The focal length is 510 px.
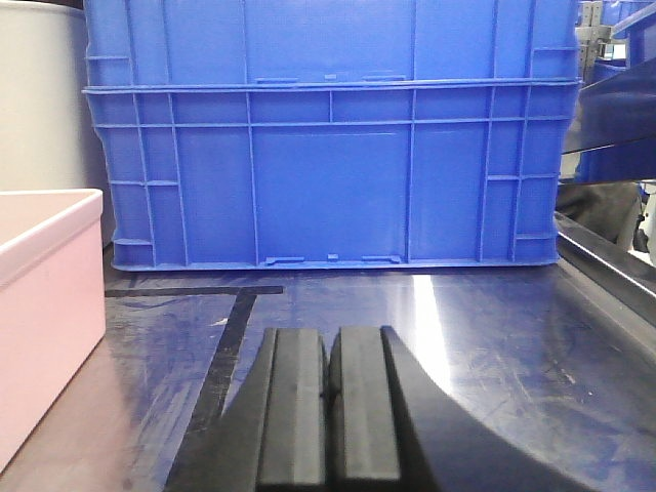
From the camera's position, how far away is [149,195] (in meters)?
0.46

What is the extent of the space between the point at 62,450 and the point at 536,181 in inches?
16.49

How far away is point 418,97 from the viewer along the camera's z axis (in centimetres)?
44.7

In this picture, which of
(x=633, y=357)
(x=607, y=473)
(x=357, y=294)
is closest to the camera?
(x=607, y=473)

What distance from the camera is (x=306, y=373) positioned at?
91mm

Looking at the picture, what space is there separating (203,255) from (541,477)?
0.44m

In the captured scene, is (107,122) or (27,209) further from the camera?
(107,122)

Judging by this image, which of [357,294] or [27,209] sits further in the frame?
[357,294]

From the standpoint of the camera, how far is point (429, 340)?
35.6cm

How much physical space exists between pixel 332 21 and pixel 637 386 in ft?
1.15

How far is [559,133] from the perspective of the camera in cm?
45.8

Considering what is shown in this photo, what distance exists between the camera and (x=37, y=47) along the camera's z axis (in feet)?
1.38

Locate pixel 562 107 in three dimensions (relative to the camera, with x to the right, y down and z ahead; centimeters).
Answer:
(21.0, -10.8, 45.2)

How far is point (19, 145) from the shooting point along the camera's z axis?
1.418 ft

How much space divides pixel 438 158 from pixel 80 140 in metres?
0.33

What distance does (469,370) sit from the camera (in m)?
0.32

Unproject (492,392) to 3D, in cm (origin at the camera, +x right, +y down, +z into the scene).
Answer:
(9.8, 9.6, 29.8)

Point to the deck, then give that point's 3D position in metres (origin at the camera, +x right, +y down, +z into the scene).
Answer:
(492, 339), at (0.118, 0.078, 0.359)
